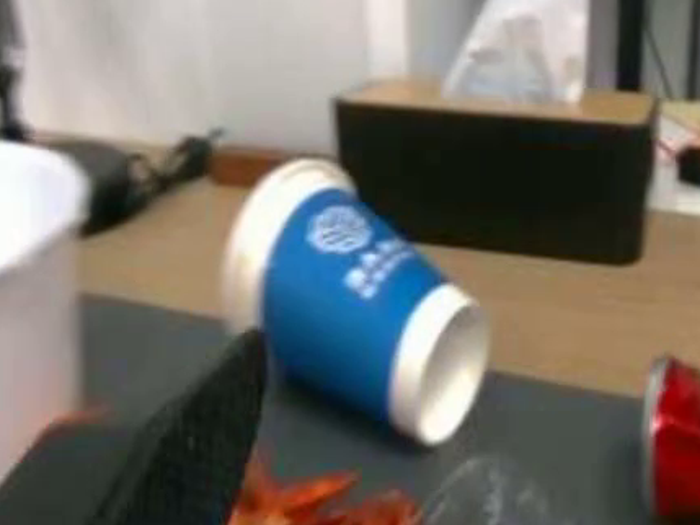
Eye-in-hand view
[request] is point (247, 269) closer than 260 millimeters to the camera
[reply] No.
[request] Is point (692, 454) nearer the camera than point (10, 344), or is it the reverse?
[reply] Point (692, 454).
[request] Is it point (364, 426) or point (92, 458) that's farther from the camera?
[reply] Point (364, 426).
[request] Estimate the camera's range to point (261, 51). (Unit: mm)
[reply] Around 692 millimeters.
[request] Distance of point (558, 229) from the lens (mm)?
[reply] Around 543 millimeters.
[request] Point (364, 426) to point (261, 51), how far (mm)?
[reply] Around 354 millimeters.
